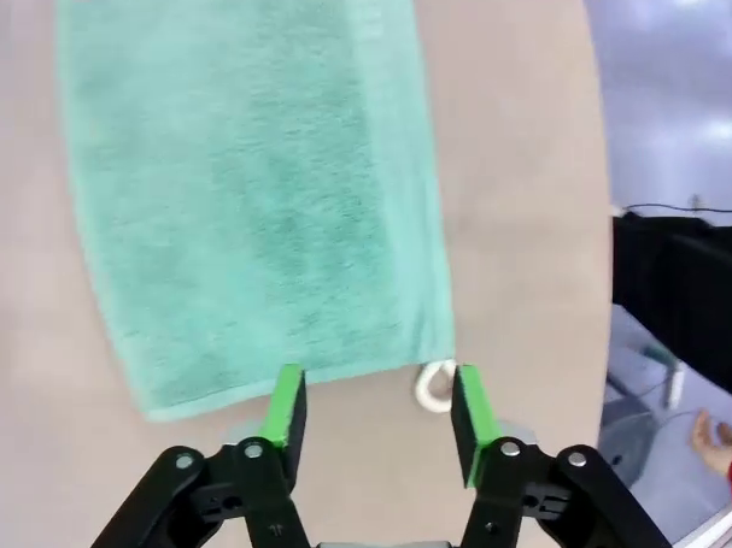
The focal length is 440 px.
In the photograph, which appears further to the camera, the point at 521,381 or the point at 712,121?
the point at 712,121

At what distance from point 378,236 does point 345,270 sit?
0.077 feet

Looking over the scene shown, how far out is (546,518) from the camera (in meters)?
0.094

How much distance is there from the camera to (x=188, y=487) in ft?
0.298

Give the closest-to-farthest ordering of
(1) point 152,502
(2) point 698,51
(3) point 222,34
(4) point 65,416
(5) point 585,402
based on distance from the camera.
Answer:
(1) point 152,502 → (3) point 222,34 → (4) point 65,416 → (5) point 585,402 → (2) point 698,51

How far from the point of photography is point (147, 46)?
0.176 m

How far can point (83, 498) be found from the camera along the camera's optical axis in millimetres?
216

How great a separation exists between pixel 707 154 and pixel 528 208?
1.724 meters

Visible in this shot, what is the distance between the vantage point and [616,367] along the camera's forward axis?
4.545ft

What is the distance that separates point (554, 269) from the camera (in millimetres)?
244

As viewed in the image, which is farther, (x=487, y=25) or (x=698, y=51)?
(x=698, y=51)

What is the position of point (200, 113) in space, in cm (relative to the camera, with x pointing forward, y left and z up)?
(19.0, 7.9, 7.7)

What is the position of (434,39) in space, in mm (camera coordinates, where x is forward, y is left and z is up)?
(204, -36, 123)

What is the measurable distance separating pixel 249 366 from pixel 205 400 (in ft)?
0.106

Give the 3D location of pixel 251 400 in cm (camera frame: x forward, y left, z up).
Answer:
(22.4, 6.2, -6.8)

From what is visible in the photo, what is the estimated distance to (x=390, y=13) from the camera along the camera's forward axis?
0.196m

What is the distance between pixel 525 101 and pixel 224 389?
227mm

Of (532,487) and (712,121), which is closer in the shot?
(532,487)

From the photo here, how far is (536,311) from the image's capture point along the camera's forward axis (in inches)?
9.72

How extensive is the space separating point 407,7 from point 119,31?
147 mm

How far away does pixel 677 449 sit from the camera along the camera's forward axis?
5.213ft

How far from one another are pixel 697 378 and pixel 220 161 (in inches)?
82.63

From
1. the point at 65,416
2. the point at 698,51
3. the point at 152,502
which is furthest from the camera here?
the point at 698,51
